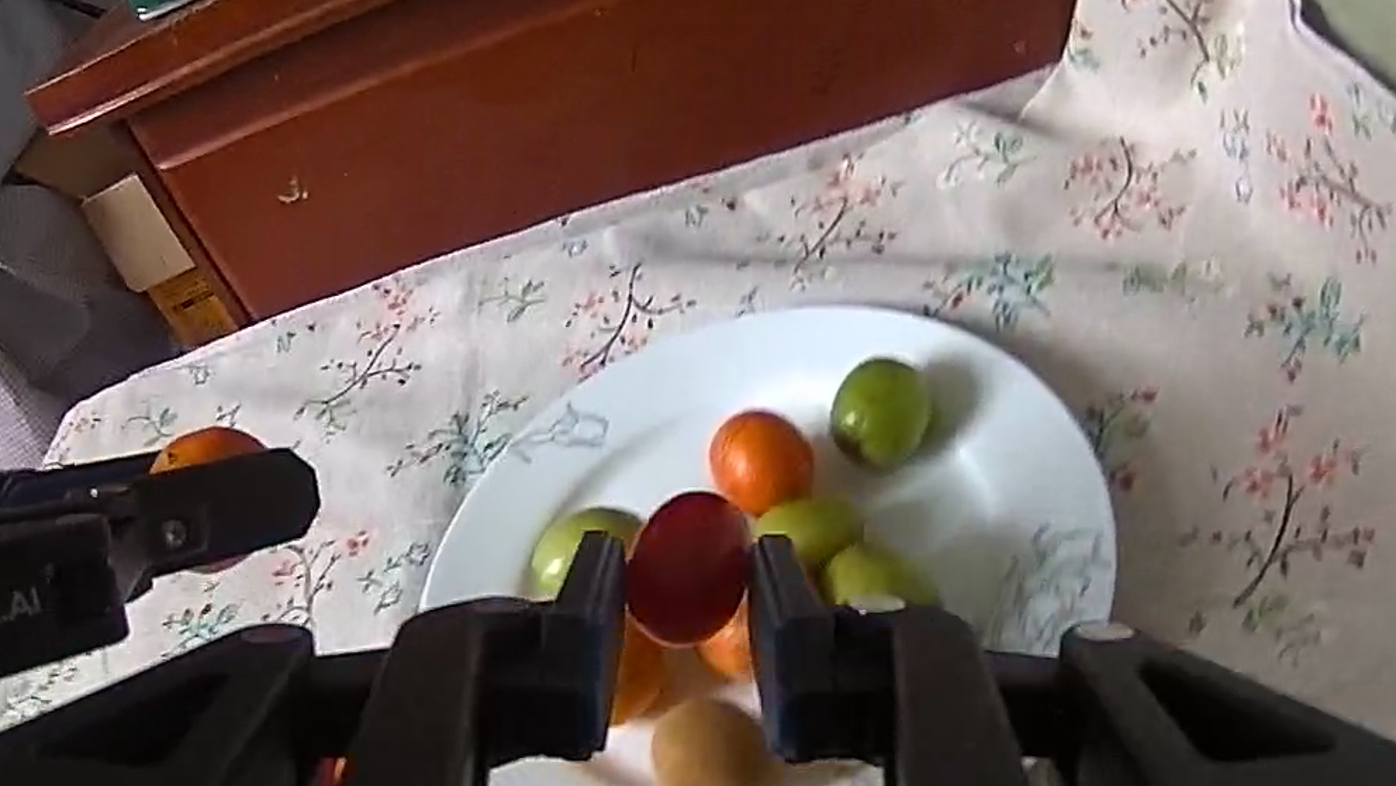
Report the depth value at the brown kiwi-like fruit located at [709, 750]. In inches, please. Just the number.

9.3

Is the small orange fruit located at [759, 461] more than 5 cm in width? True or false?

False

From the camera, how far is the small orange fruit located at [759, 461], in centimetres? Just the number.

29.7

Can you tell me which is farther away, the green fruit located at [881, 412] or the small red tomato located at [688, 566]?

green fruit

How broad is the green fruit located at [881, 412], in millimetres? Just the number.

30

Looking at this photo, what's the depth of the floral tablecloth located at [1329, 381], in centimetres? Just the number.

27.7

